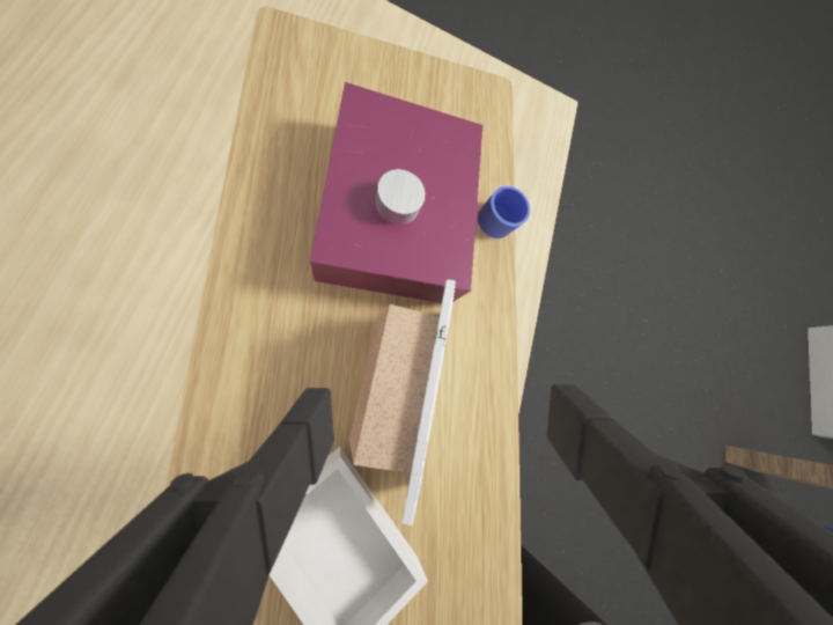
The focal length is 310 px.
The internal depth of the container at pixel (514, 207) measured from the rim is 29 millimetres.
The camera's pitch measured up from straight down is 18 degrees.
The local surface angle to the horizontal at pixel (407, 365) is 0 degrees.
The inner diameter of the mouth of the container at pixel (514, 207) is 36 millimetres.
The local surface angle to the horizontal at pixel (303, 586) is 89 degrees.
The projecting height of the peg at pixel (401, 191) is 18 millimetres.
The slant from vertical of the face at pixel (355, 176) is 90 degrees.
